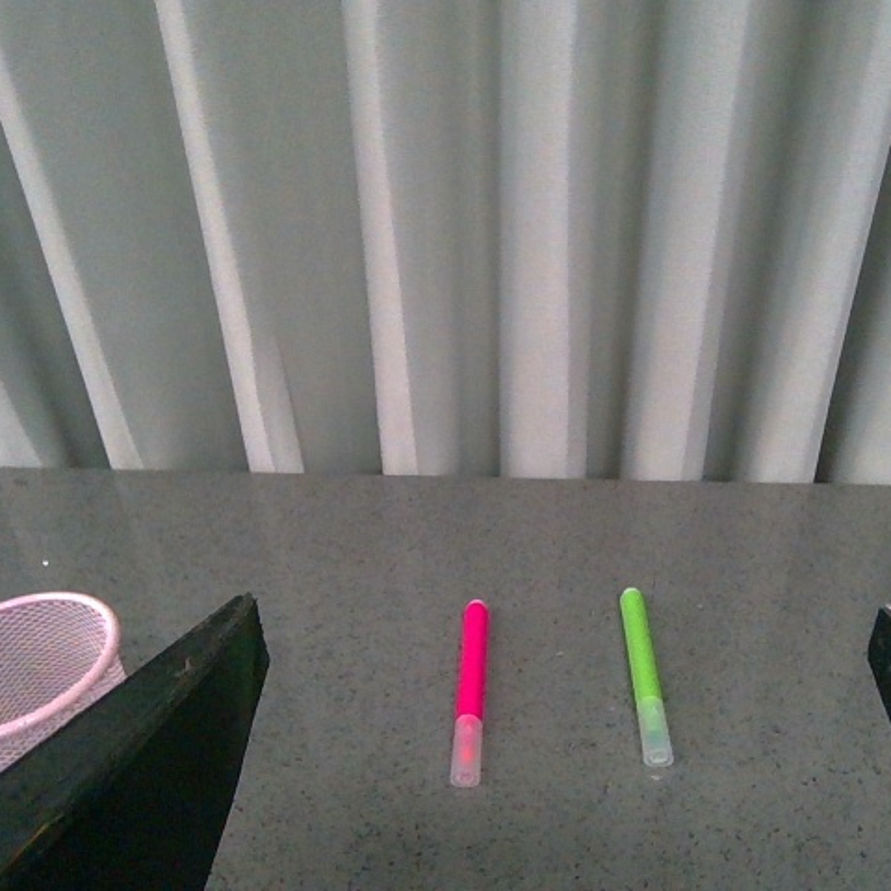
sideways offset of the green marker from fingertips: 8 cm to the right
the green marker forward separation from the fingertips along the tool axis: 24 cm
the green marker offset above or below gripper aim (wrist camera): 26 cm down
